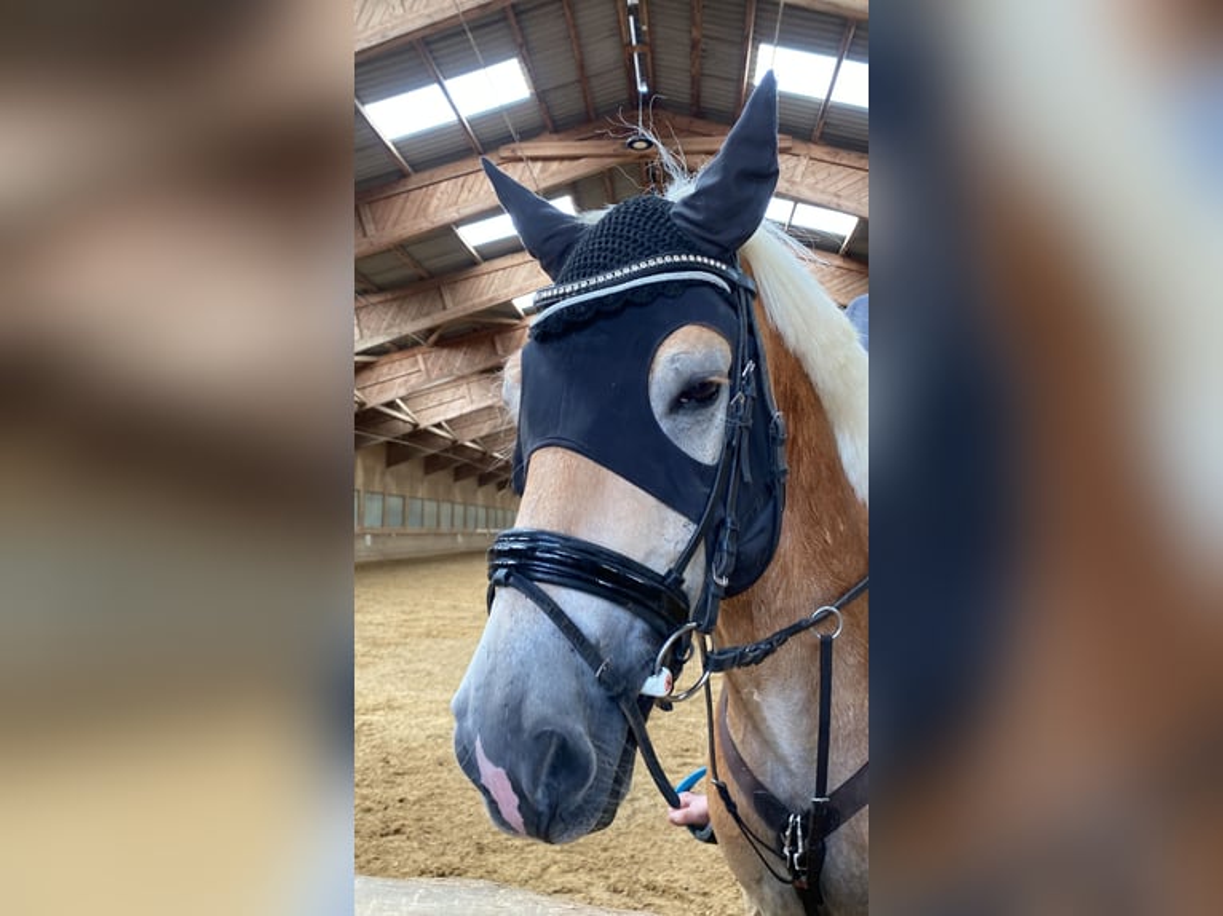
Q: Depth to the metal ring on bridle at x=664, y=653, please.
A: 85.0 centimeters
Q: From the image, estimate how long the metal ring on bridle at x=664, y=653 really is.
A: 7.2 centimeters
